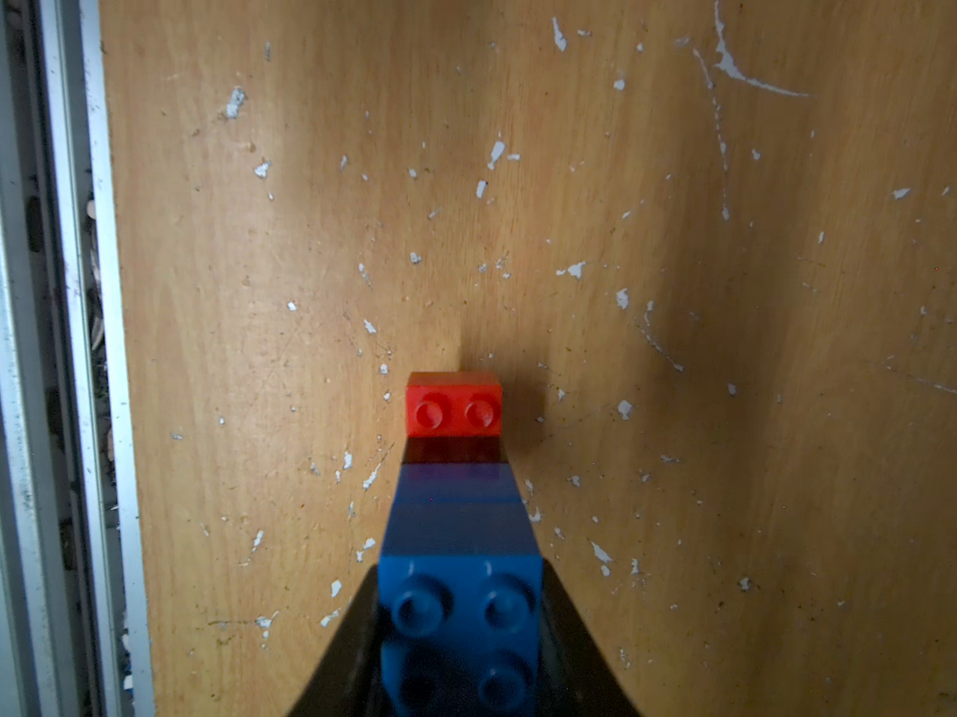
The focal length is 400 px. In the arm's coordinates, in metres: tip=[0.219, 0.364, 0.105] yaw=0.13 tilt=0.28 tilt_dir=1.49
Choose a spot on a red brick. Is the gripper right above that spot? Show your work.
Red brick: at (454, 404)
Where the gripper would land: (448, 585)
Offset right in the picture ≈ 0.004 m
Offset up in the picture ≈ 0.032 m
Picture right, in the arm's axes = (cos(yaw), sin(yaw)) = (cos(0.13), sin(0.13)) = (0.992, 0.130)
Picture up, in the arm's axes = (-sin(yaw), cos(yaw)) = (-0.130, 0.992)
Move = offset right × picture right + offset up × picture up = 0.004 × (0.992, 0.130) + 0.032 × (-0.130, 0.992) = (0.000, 0.032) m
Goal = tip + move = (0.219, 0.364) + (0.000, 0.032) = (0.219, 0.396) m
Distance to move = √(0.000² + 0.032²) = 0.032 m
Lined up (within 0.02 m)? 0.032 ≥ 0.02, so no
